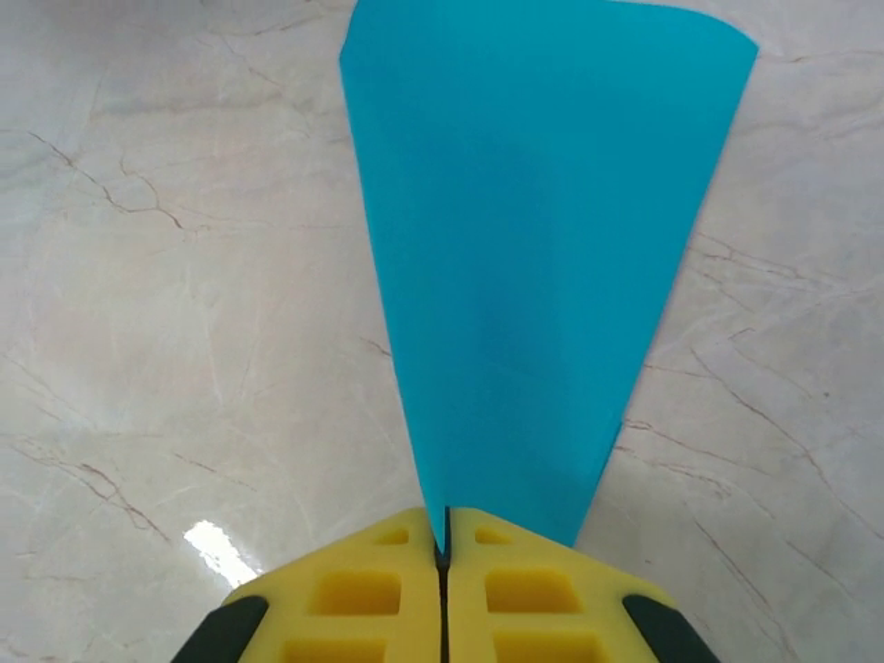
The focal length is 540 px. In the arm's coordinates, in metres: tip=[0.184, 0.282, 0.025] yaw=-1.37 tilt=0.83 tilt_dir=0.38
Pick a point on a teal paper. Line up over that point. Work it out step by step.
Teal paper: pixel (539, 138)
Going straight down, the gripper lands at: (461, 537)
Offset right in the image ≈ 0.023 m
Offset up in the image ≈ 0.091 m
Image right, in the arm's axes = (cos(yaw), sin(yaw)) = (cos(-1.37), sin(-1.37)) = (0.199, -0.980)
Image up, in the arm's axes = (-sin(yaw), cos(yaw)) = (0.980, 0.199)
Move = offset right × image right + offset up × image up = 0.023 × (0.199, -0.980) + 0.091 × (0.980, 0.199) = (0.094, -0.004) m
Goal = tip + move = (0.184, 0.282) + (0.094, -0.004) = (0.278, 0.278) m
Length of the move = √(0.094² + (-0.004)²) = 0.094 m
Lined up to begin with (within 0.02 m)? 0.094 ≥ 0.02, so no
